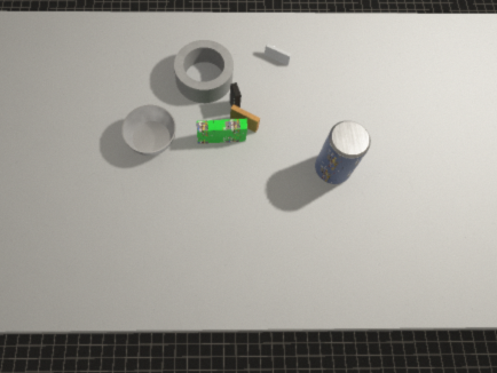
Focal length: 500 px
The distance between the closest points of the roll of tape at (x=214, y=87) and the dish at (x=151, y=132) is 2 inches.
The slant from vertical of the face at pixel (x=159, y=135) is 90 degrees.
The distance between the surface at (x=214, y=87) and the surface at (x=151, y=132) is 6 inches.
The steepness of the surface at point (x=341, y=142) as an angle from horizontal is 1 degree.
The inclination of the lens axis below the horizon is 69 degrees.
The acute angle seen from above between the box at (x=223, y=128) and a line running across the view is 5 degrees.
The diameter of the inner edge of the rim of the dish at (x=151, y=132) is 4 inches.
